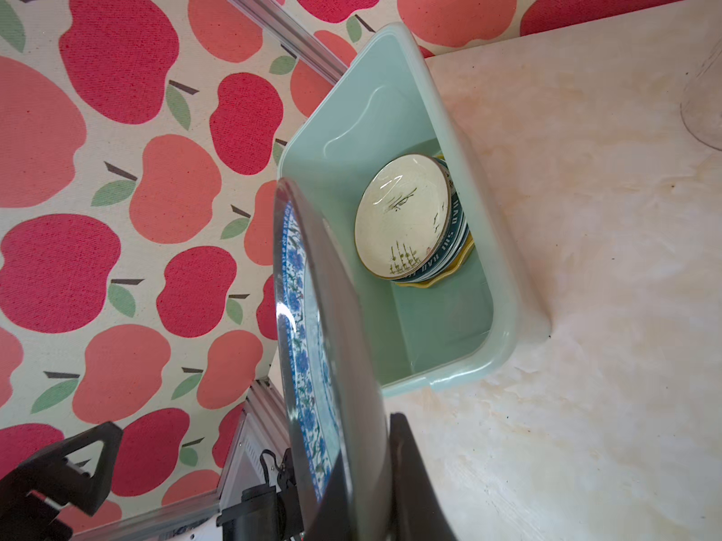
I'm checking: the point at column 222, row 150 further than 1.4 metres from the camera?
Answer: no
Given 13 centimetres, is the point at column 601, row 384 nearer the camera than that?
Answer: no
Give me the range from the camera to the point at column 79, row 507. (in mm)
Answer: 263 millimetres
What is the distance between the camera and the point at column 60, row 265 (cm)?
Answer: 51.3 centimetres
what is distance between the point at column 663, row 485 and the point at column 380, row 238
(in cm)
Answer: 39.1 centimetres
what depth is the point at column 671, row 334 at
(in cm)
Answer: 26.1 centimetres
